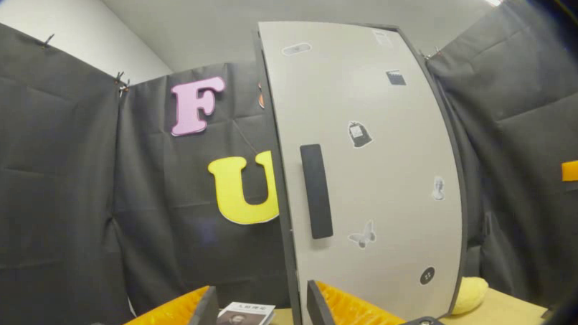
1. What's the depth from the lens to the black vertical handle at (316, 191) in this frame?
About 37.1 centimeters
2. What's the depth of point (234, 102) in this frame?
About 104.9 centimeters
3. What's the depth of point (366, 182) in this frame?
About 39.6 centimeters
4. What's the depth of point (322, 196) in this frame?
About 37.0 centimeters
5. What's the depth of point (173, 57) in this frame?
About 224.1 centimeters
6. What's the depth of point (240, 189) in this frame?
About 93.2 centimeters
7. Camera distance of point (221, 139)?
About 99.9 centimeters
